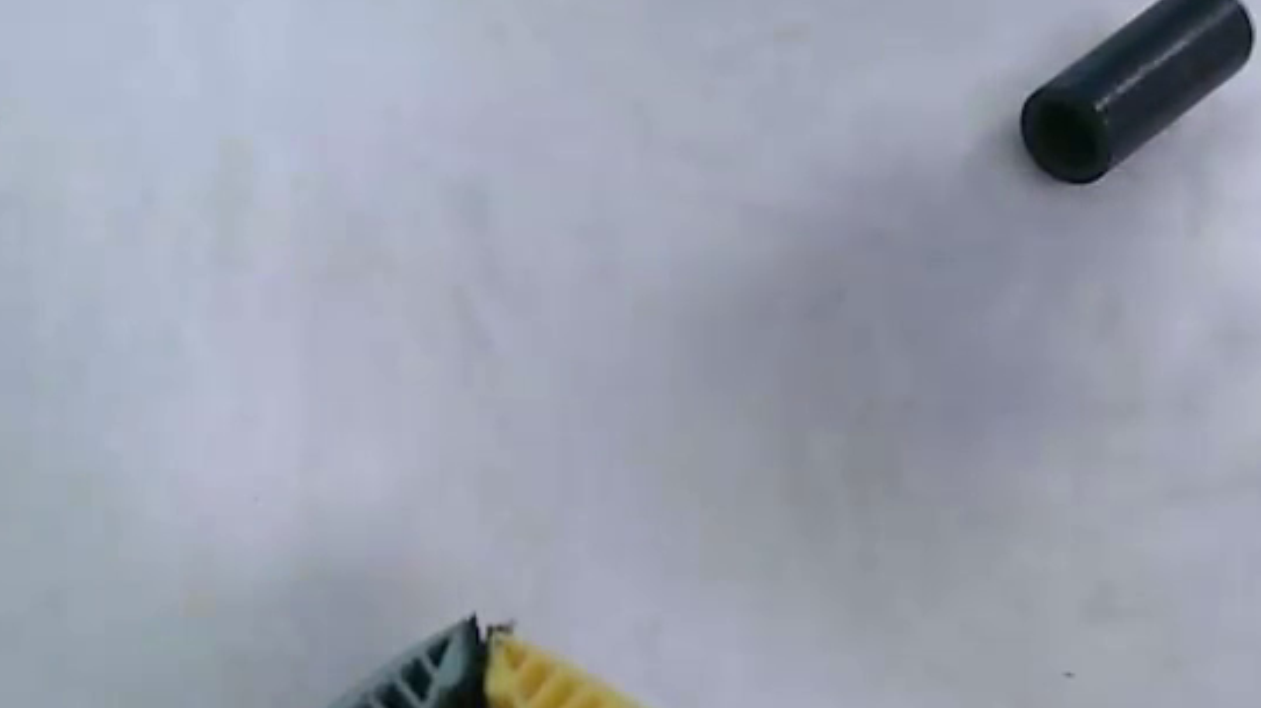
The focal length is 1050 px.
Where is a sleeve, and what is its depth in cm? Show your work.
Pixel: (1136, 82)
Opposite edges: (1106, 40), (1168, 124)
Span in pixels = √((1168 − 1106)² + (124 − 40)²) = 104 px
Actual span ≈ 1.7 cm
Depth = focal length × actual span ÷ span in pixels = 1050 × 1.7 ÷ 104 = 17.2 cm
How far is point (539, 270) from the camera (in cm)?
17.7
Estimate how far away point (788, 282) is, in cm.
17.4
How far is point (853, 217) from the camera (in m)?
0.18
